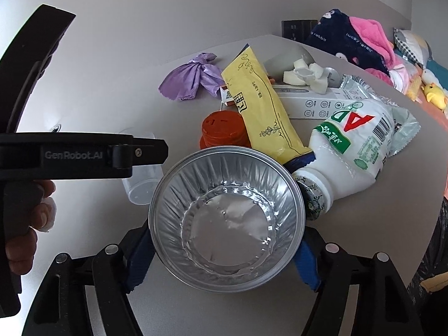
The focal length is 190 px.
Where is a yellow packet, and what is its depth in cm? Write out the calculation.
Pixel: (262, 105)
Endpoints: (244, 123), (281, 101)
Apparent size = √((281 - 244)² + (123 - 101)²) = 43 px
Real size ≈ 3.4 cm
Depth = focal length · real size / apparent size = 190 · 3.4 / 43 = 15.0 cm
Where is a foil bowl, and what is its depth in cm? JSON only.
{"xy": [225, 219], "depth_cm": 12.2}
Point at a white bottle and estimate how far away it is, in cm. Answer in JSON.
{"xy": [350, 145], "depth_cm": 12.3}
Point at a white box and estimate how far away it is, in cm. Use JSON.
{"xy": [315, 105], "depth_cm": 17.5}
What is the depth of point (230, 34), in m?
0.388
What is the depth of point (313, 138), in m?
0.128
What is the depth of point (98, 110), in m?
0.280
